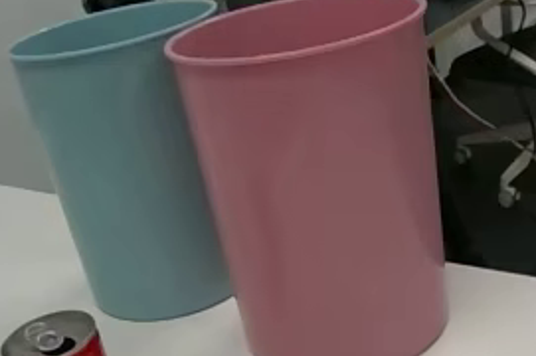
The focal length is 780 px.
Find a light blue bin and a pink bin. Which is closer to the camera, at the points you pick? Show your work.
Light blue bin: at (113, 125), depth ≈ 54.8 cm
Pink bin: at (317, 151), depth ≈ 44.0 cm
Comparison: 44.0 < 54.8
Closer to the camera: pink bin
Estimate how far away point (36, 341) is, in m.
0.424
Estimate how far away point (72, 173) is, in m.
0.577
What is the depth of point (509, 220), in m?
2.429
